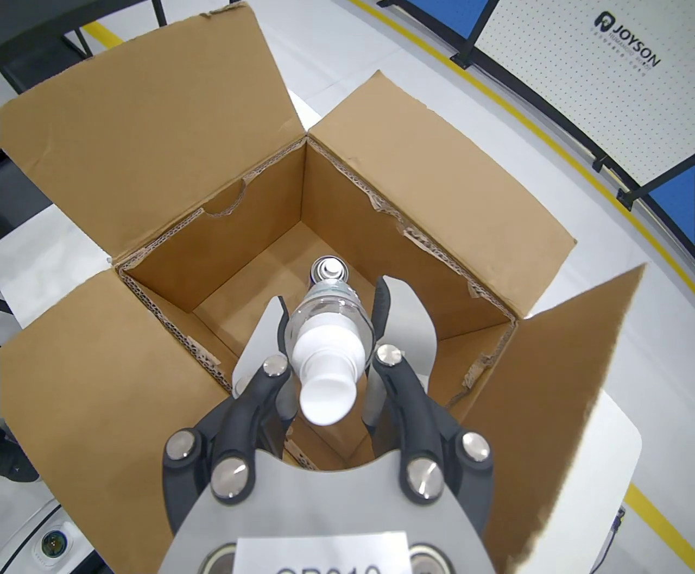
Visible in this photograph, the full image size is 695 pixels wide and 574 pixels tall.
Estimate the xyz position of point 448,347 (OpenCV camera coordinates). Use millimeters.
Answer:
(136, 82, 341)

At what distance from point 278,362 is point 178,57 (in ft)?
0.85

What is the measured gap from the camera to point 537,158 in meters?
1.57

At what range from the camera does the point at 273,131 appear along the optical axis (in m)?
0.26

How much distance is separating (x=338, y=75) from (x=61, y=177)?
1786 millimetres

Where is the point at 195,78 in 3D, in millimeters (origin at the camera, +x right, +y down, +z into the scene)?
(-123, -172, 207)

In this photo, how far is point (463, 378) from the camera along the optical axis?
24.7cm

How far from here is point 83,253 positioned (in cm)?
32.6

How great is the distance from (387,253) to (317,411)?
276 mm

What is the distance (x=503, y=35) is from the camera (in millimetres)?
1568

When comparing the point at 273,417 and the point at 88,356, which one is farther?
the point at 88,356

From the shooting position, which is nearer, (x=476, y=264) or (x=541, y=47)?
(x=476, y=264)

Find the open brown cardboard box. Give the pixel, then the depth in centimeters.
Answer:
(162,136), 20.5 centimeters

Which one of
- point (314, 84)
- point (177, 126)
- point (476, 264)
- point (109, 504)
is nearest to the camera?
point (109, 504)

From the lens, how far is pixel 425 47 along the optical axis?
5.871 feet

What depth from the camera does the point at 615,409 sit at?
433mm

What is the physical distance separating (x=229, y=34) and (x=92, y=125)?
0.14 meters

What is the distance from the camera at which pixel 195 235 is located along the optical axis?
25.4 cm
